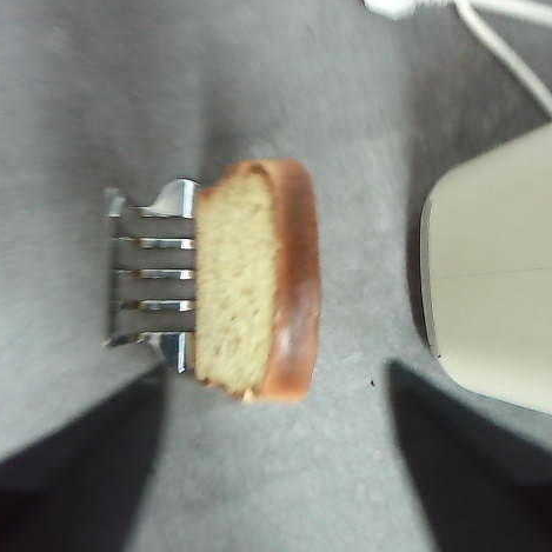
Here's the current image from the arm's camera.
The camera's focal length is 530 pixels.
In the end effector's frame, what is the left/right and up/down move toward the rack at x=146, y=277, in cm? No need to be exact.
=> 8 cm left and 5 cm down
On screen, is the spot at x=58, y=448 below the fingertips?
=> yes
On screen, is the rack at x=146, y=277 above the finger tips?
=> yes
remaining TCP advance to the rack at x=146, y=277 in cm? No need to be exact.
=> around 19 cm
